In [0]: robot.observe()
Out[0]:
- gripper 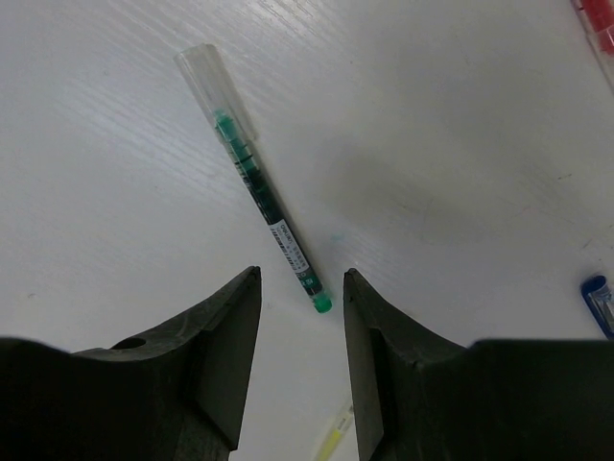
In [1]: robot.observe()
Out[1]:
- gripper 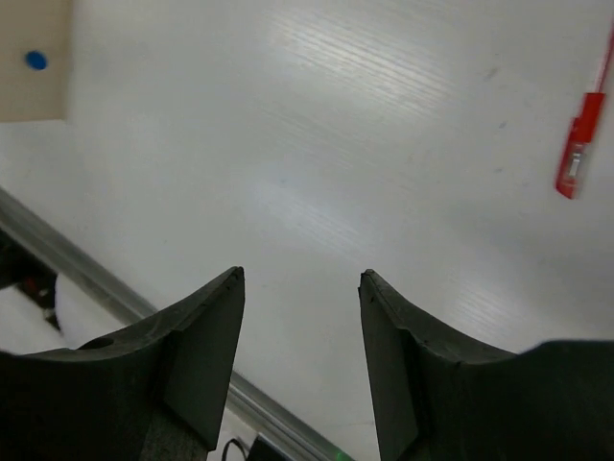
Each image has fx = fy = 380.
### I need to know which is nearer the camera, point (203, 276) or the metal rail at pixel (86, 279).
Point (203, 276) is closest.

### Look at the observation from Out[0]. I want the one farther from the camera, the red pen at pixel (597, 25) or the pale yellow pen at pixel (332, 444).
The pale yellow pen, by depth.

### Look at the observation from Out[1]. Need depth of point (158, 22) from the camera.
Depth: 14.5 inches.

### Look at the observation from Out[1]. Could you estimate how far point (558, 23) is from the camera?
Around 8.9 inches.

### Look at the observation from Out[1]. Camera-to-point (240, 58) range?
I'd say 13.2 inches.

